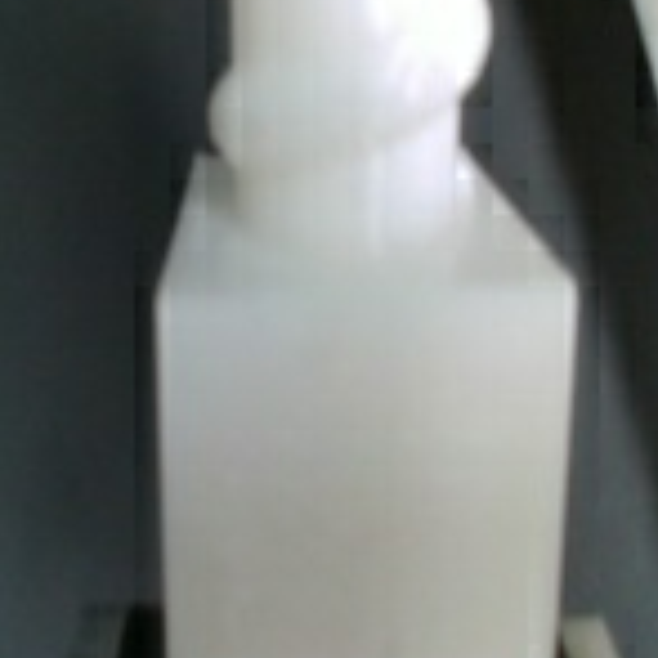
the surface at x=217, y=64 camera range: 12.0 cm
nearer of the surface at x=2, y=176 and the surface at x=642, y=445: The surface at x=2, y=176
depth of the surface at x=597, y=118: 13.1 cm
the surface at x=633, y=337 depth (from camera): 13.9 cm
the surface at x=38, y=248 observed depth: 12.0 cm
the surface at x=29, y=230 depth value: 12.0 cm
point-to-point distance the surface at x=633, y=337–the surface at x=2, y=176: 11.7 cm
